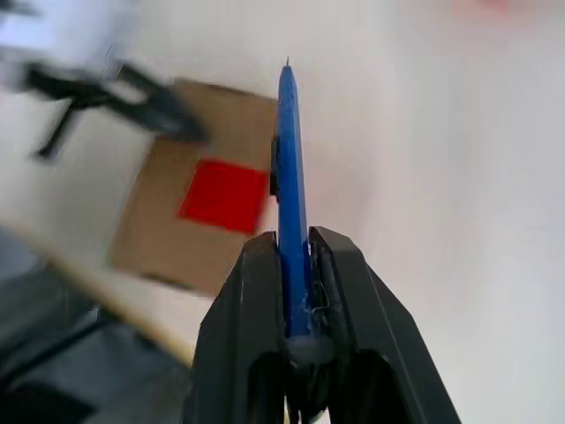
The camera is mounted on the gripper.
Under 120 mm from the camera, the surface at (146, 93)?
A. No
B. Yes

A

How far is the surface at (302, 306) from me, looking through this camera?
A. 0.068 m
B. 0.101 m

A

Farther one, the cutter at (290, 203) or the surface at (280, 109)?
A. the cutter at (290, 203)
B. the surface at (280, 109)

B

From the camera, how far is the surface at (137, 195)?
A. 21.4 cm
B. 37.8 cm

A

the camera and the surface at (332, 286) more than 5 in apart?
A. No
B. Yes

A

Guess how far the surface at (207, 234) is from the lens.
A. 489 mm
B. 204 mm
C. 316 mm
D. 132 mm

B

